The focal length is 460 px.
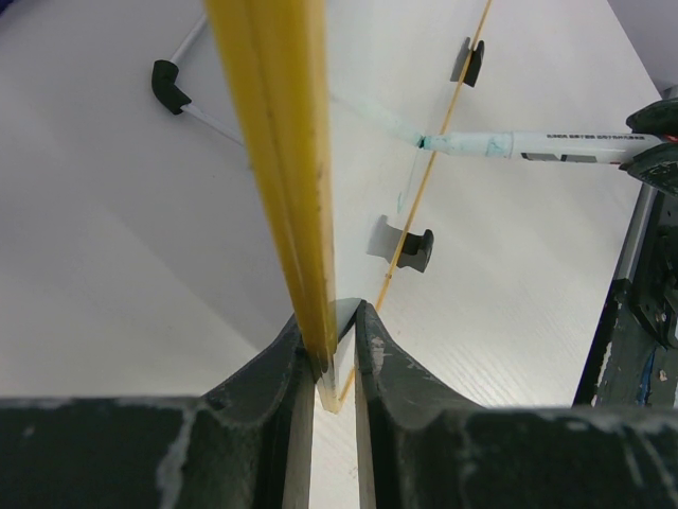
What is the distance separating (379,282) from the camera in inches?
10.35

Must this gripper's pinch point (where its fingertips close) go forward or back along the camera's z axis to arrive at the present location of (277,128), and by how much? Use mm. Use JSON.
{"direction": "back", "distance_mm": 97}

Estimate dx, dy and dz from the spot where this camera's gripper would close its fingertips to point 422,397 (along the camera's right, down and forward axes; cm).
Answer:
(1.5, 0.5, -7.4)

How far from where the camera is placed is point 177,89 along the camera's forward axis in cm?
21.5

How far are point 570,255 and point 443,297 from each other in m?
0.165

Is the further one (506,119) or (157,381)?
(506,119)

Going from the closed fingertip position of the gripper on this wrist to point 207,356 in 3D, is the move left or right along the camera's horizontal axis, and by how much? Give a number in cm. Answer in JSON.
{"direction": "left", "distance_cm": 5.7}

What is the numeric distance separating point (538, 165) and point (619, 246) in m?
0.136

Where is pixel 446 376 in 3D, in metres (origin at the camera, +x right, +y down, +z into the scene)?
(0.067, 0.076, 0.282)

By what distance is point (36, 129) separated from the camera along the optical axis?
7.20 inches

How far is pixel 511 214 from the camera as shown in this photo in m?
0.352

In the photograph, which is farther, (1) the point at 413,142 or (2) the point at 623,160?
(1) the point at 413,142

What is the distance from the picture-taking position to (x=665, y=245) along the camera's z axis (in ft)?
1.516

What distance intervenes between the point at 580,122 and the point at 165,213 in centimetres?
41.0

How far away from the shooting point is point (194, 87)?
0.224 meters

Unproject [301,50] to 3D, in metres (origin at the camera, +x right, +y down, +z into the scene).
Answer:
(-0.004, -0.021, 0.046)

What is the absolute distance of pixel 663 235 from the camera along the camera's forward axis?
46.5cm

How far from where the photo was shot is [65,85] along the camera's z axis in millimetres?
192

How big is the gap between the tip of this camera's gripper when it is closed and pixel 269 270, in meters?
0.087

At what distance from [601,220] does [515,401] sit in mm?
220

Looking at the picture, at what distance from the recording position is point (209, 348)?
205 millimetres

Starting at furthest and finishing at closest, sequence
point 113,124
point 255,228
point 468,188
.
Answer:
point 468,188, point 255,228, point 113,124

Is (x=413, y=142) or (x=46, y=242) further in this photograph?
(x=413, y=142)

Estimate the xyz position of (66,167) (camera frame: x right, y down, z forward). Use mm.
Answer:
(-112, -36, 186)

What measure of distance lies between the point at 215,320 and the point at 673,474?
196 mm

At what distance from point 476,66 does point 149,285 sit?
0.976 ft

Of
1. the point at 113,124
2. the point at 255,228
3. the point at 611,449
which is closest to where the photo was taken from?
the point at 611,449
